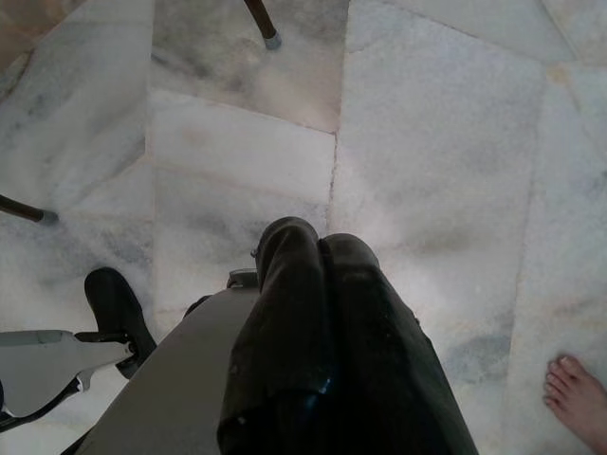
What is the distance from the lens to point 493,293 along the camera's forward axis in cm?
63.6

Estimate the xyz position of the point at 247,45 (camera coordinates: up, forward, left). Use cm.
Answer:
(28.1, 60.1, 8.9)

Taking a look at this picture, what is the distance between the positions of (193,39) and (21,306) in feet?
1.732

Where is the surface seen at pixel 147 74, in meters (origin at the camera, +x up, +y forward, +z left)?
(0.238, 0.607, 0.249)

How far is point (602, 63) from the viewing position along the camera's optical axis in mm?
603

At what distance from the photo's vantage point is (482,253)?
24.80 inches

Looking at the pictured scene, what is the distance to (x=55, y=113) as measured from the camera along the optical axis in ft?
2.019

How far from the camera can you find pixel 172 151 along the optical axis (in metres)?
0.616

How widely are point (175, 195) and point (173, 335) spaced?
0.480 metres

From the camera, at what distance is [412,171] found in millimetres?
616

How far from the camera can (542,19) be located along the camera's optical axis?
598 millimetres

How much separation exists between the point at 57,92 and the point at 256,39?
332mm

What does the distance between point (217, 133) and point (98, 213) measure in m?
0.238

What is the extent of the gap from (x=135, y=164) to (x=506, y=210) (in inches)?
24.03

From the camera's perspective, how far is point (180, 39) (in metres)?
0.602

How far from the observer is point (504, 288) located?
63.5 centimetres

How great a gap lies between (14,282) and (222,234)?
0.363 m

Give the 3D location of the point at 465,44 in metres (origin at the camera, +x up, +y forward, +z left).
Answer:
(0.283, 0.599, -0.254)
